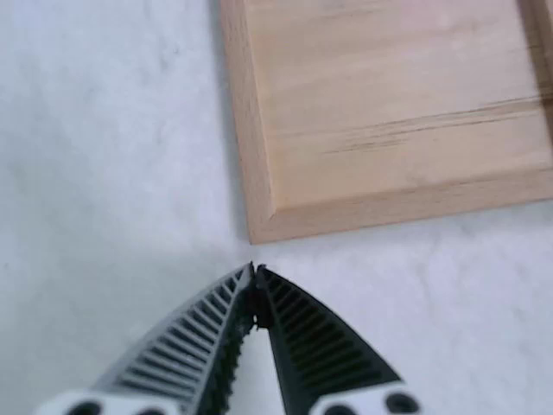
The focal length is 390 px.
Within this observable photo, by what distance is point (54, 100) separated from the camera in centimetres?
15.1

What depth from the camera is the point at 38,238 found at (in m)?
0.144

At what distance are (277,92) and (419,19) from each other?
5.8 cm

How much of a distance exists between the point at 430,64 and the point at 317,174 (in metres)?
0.059

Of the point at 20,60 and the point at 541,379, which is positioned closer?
the point at 541,379

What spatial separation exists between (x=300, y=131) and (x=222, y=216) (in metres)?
0.043

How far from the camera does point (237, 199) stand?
14.0cm

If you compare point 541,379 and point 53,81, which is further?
point 53,81

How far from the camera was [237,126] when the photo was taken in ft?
0.485

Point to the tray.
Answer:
[251, 130]

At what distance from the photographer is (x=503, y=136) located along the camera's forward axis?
140mm

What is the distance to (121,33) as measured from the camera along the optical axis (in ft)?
0.500

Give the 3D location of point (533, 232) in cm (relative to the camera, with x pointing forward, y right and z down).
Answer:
(13.8, 9.0, 0.8)

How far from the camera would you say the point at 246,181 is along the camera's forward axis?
0.145 meters

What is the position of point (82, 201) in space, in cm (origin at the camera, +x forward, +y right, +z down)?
(14.5, -7.1, -0.2)

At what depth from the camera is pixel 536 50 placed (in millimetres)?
143

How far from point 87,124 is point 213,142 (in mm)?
48
